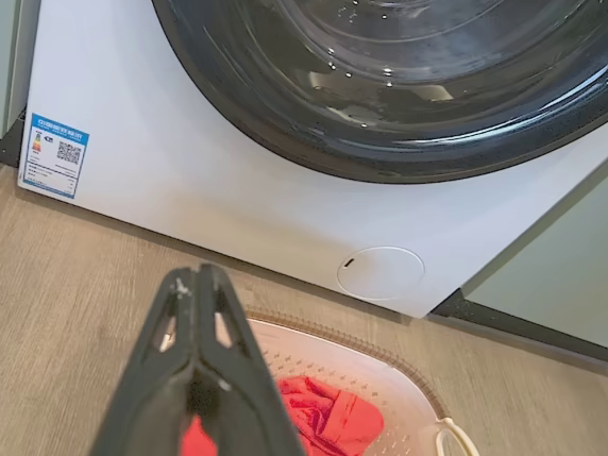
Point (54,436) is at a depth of 47.6 centimetres.
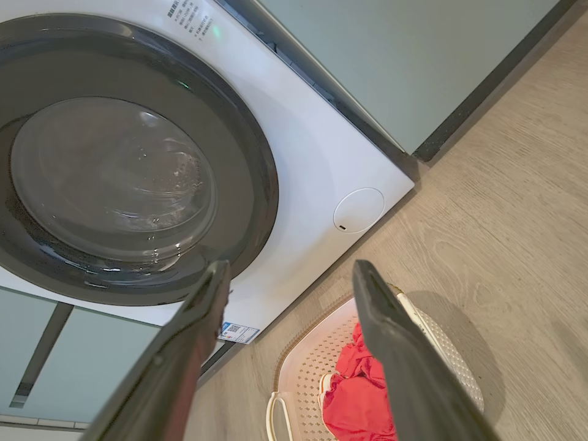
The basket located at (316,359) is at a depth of 55.0 centimetres.
